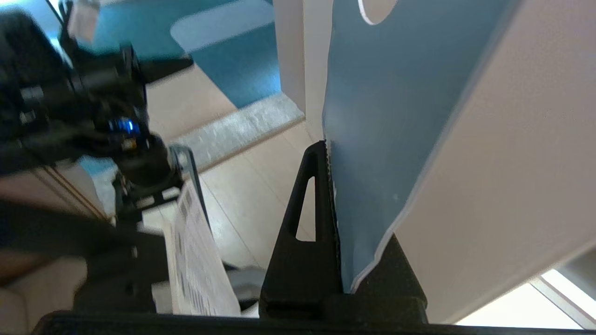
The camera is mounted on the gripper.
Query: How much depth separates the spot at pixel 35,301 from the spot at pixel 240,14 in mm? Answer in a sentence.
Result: The spot at pixel 240,14 is farther from the camera than the spot at pixel 35,301 by 1211mm.
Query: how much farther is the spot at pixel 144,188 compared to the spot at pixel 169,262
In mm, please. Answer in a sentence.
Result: The additional distance from the camera to the spot at pixel 144,188, beyond the spot at pixel 169,262, is 304mm.
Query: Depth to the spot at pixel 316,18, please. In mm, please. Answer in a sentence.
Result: The picture puts the spot at pixel 316,18 at a depth of 865mm.
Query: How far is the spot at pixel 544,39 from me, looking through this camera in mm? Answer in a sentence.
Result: From the lens, the spot at pixel 544,39 is about 297mm away.
